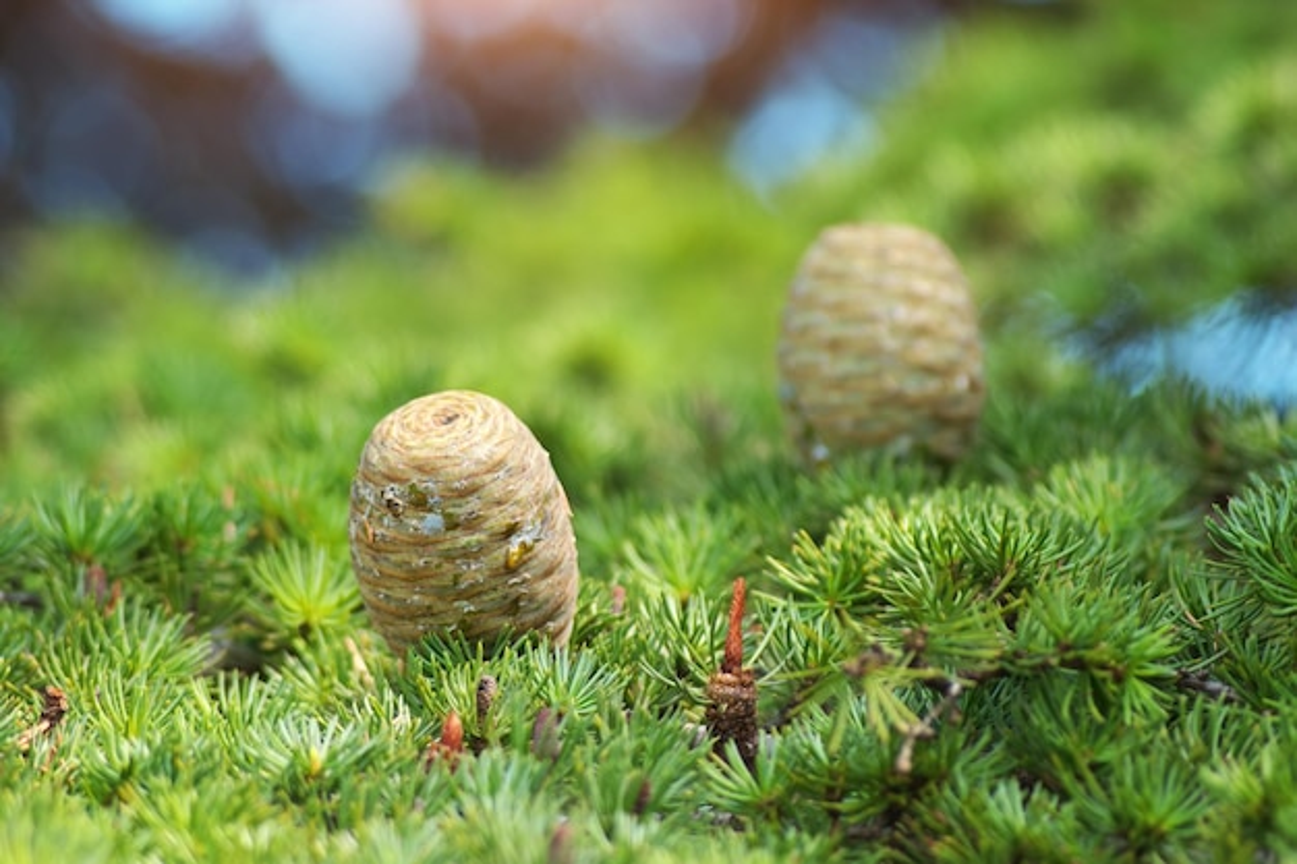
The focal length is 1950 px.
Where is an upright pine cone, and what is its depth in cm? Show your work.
Location: (460, 525)
Edge pixels: (411, 402), (504, 630)
Apparent size = sqrt((504 - 411)^2 + (630 - 402)^2) = 246 px
True size ≈ 6.6 cm
Distance from the camera = focal length * true size / apparent size = 1950 * 6.6 / 246 = 52.3 cm
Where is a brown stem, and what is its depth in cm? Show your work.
Location: (736, 630)
Edge pixels: (732, 674), (740, 577)
Apparent size = sqrt((740 - 732)^2 + (674 - 577)^2) = 97 px
True size ≈ 2.5 cm
Distance from the camera = focal length * true size / apparent size = 1950 * 2.5 / 97 = 50.3 cm
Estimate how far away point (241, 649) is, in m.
0.587
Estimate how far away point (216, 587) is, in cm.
59.1
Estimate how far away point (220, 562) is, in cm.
58.9
